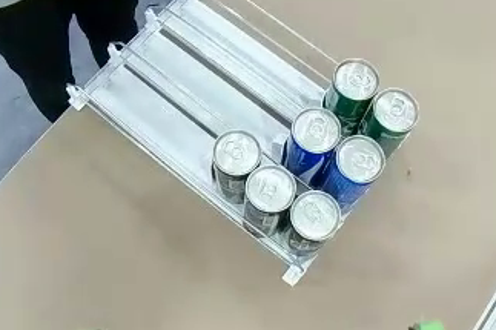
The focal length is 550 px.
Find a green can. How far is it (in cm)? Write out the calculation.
Position in the image: (393, 114)
Opposite edges: (372, 104), (408, 132)
Size in pixels = √((408 − 372)² + (132 − 104)²) = 46 px
Real size ≈ 4.9 cm
Depth = focal length × real size ÷ size in pixels = 550 × 4.9 ÷ 46 = 58.6 cm
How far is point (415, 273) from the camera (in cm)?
66.8
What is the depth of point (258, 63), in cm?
74.0
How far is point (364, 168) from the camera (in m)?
0.557
